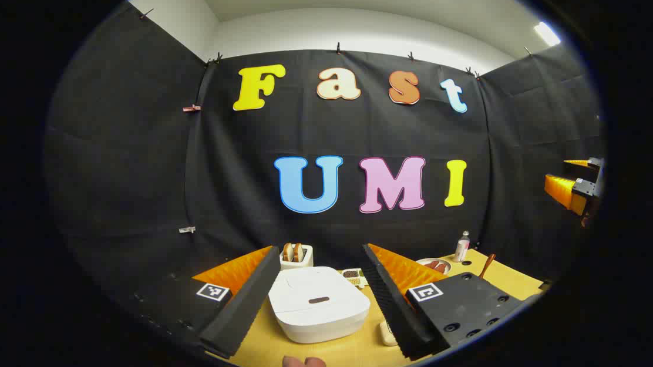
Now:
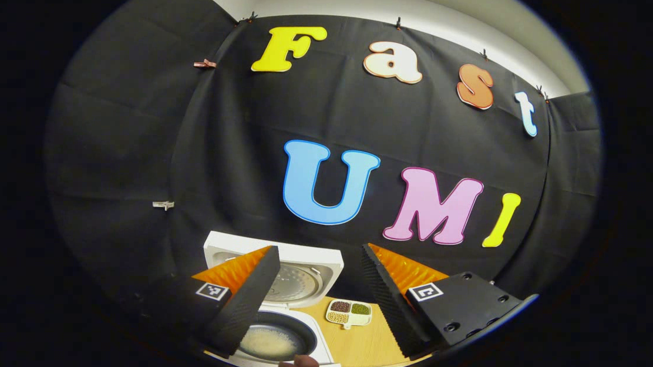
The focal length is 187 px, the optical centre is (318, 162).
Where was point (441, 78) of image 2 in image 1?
[375, 88]
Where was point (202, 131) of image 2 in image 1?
[205, 164]
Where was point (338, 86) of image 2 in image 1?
[301, 113]
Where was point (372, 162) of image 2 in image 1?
[337, 161]
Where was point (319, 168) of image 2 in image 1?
[302, 174]
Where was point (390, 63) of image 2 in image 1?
[335, 87]
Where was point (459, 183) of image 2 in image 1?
[404, 161]
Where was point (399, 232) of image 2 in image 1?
[371, 206]
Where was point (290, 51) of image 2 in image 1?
[260, 90]
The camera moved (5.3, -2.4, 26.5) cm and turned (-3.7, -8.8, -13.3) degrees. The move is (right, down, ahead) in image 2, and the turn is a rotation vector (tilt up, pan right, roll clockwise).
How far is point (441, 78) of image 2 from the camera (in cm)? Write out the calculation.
In image 1: (375, 88)
Lens distortion: too large to triangulate
Estimated depth ≈ 55.9 cm
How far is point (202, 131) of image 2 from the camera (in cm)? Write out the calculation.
In image 1: (205, 164)
Lens distortion: too large to triangulate
Estimated depth ≈ 69.8 cm
